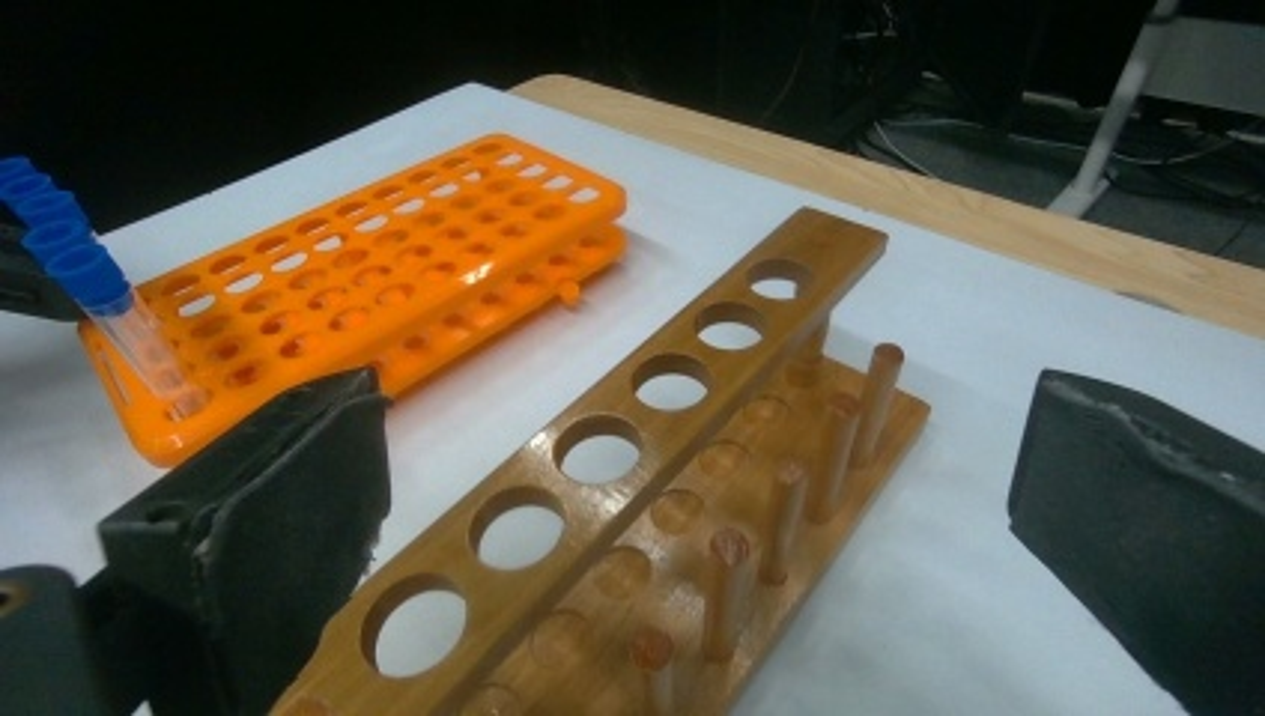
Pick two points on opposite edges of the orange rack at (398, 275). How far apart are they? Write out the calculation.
Actual size ~ 24.2 cm
Opposite edges: (114, 407), (620, 186)
Size in the image = sqrt((620 - 114)**2 + (407 - 186)**2) = 552 px
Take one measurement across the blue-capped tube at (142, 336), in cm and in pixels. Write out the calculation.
Actual size ~ 6.9 cm
Opposite edges: (67, 249), (201, 405)
Size in the image = sqrt((201 - 67)**2 + (405 - 249)**2) = 206 px
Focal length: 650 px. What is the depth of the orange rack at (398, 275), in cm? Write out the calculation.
Depth = focal length * actual size / size in the image = 650 * 24.2 / 552 = 28.5 cm
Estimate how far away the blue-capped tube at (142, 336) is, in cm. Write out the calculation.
Depth = focal length * actual size / size in the image = 650 * 6.9 / 206 = 21.8 cm
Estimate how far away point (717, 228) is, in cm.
39.6
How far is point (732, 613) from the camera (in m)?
0.174
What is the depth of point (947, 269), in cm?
35.0
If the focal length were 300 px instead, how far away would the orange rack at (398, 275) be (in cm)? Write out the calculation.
Depth = focal length * actual size / size in the image = 300 * 24.2 / 552 = 13.2 cm
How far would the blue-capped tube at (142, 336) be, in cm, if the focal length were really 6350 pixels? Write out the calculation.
Depth = focal length * actual size / size in the image = 6350 * 6.9 / 206 = 212.7 cm
